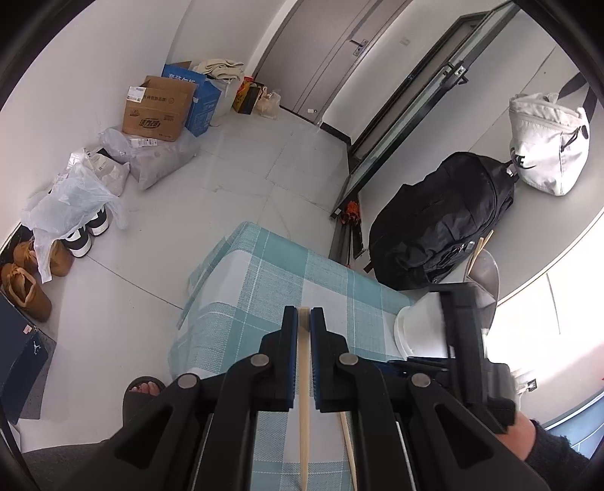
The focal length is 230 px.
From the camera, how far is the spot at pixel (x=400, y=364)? About 0.218 meters.
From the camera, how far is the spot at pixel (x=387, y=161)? About 1.200 meters.
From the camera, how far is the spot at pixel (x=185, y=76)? About 0.713 meters.
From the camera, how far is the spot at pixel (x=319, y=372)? About 0.075 meters.
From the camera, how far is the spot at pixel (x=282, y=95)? About 1.952 meters.
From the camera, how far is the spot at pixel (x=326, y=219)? About 1.172 meters.
